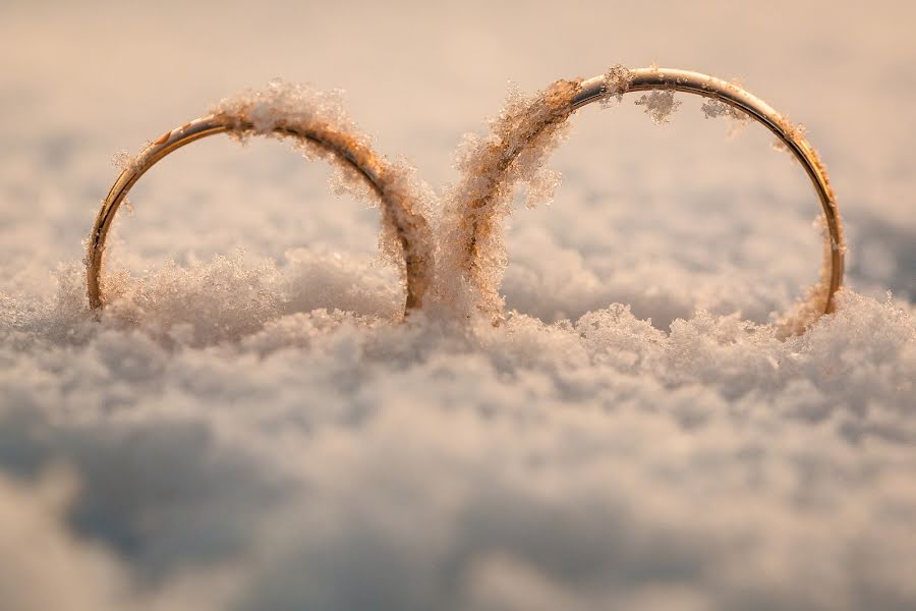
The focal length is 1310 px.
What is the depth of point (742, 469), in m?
0.063
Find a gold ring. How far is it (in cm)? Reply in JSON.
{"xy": [538, 143], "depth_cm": 7.4}
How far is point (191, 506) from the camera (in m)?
0.060
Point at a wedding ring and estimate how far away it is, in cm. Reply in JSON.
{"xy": [305, 133], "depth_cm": 7.1}
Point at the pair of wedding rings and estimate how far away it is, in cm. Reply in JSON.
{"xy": [417, 225], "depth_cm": 7.3}
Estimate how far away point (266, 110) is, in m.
0.071
